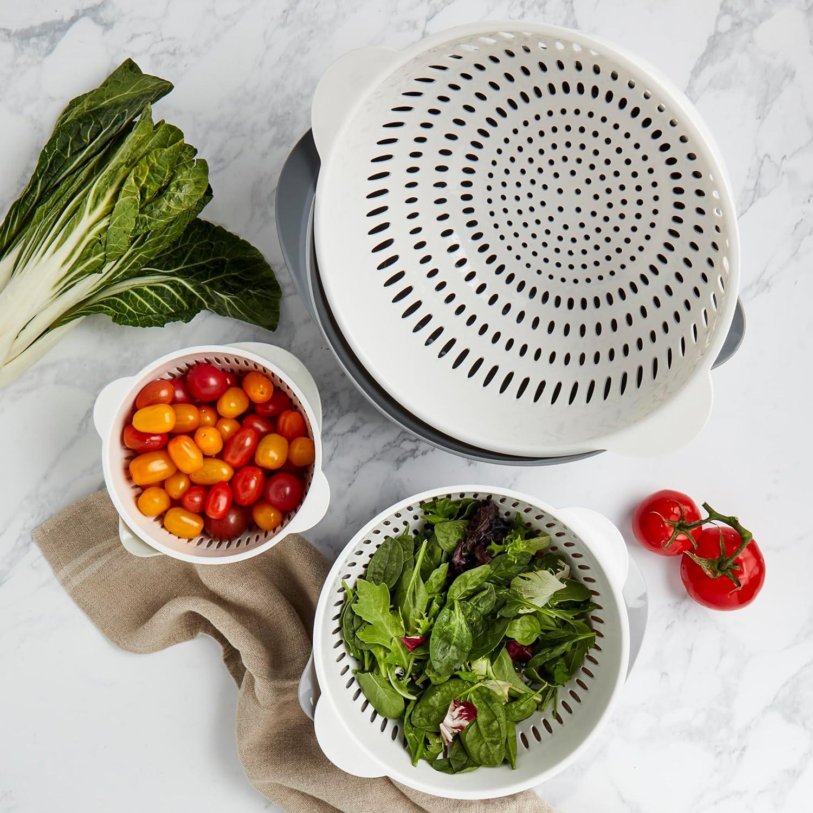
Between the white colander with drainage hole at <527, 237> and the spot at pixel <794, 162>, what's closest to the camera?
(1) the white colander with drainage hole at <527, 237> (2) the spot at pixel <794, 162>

(1) the white colander with drainage hole at <527, 237>

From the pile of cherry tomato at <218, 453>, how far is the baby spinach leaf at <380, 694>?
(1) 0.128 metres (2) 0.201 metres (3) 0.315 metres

(2) 0.201 metres

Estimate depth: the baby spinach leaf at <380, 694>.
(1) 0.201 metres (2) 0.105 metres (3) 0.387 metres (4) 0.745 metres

(4) 0.745 metres

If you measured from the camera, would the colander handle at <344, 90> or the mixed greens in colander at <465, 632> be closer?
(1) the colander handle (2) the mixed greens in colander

(1) the colander handle

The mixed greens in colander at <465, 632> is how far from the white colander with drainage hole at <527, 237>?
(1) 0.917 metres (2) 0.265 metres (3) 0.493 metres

(2) 0.265 metres

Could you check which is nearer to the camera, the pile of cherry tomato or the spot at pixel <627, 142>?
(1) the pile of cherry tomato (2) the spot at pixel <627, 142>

(2) the spot at pixel <627, 142>

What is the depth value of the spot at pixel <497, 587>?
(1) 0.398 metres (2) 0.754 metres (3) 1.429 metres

(2) 0.754 metres

